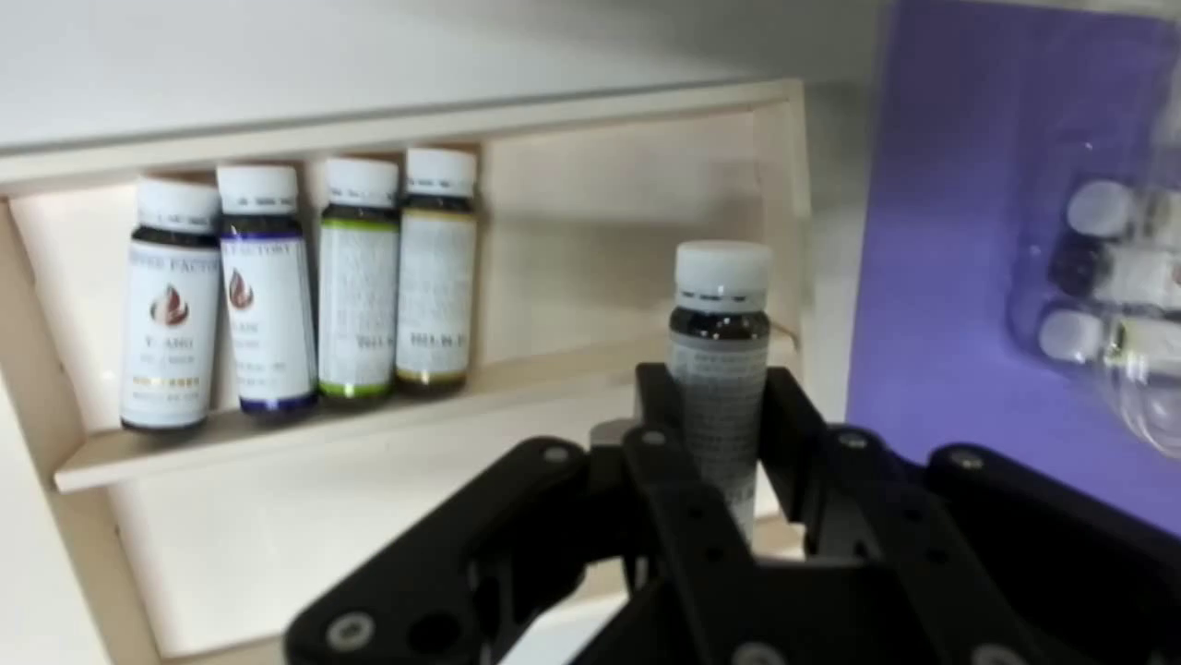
The maximum extent of the small bottle located at column 173, row 271 is roughly 8 cm.
Along the camera's viewing axis, the small bottle located at column 173, row 271 is 20 cm out.
